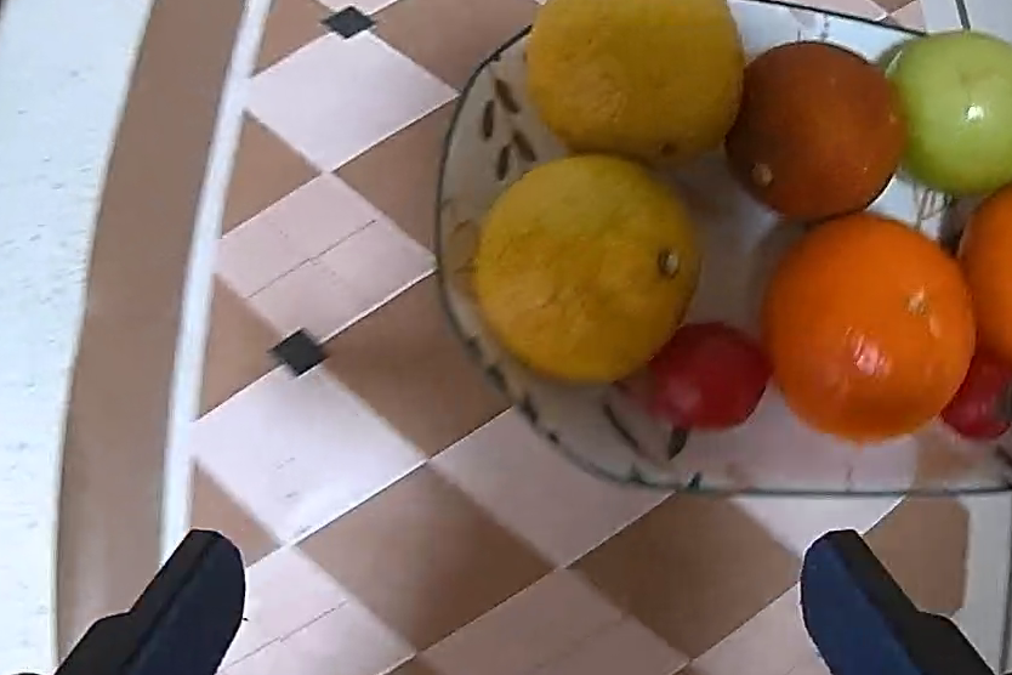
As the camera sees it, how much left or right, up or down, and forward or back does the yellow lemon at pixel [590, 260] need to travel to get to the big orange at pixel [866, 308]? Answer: 7.4 cm right, 1.1 cm down, 0.8 cm forward
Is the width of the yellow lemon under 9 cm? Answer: Yes
